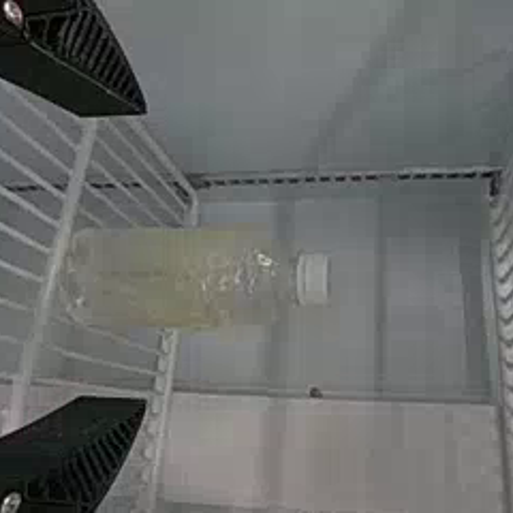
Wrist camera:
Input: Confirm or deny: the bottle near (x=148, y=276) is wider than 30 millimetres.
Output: Yep
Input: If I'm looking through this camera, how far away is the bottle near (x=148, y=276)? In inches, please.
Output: 10.0 inches
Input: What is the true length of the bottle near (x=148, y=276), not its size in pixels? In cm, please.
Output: 15.1 centimetres
